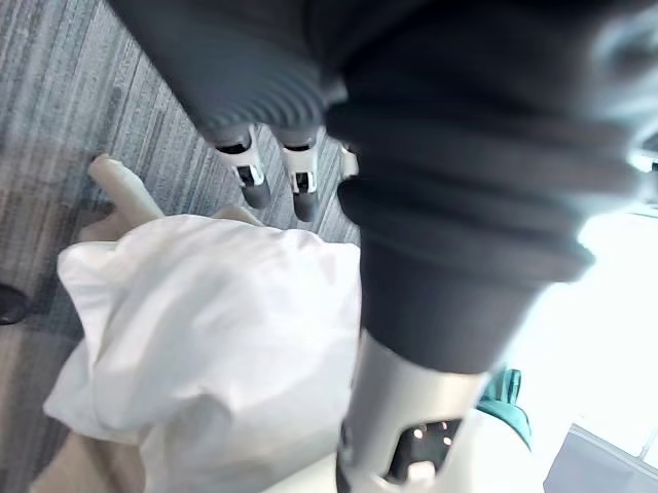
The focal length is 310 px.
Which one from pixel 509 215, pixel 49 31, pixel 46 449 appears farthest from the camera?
pixel 46 449

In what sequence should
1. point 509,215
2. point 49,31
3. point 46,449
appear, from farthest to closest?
1. point 46,449
2. point 49,31
3. point 509,215

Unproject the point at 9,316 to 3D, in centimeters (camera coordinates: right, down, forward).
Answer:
(-53.8, 9.9, 50.6)

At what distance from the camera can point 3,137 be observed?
1.552 feet

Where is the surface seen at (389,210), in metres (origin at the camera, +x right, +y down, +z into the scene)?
(0.010, -0.009, 0.060)

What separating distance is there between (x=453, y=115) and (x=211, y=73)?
0.059 meters

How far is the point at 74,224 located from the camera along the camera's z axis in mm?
549

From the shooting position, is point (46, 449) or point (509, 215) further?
point (46, 449)

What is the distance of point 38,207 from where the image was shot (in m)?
0.511

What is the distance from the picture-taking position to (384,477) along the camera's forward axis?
0.076m

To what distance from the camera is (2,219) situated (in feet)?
1.586

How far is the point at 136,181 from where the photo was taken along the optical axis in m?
0.537

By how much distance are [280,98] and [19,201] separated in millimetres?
645

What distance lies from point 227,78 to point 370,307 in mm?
66

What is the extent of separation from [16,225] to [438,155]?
2.282 feet

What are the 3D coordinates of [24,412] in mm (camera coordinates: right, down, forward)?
(-588, 292, 575)

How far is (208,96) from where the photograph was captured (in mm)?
84

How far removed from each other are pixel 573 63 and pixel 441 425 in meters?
0.071

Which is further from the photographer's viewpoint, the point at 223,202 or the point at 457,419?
the point at 223,202

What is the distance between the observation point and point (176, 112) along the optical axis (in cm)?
62.6

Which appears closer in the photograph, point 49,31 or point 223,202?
point 49,31

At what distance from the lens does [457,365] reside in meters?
0.063

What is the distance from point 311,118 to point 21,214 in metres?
0.651
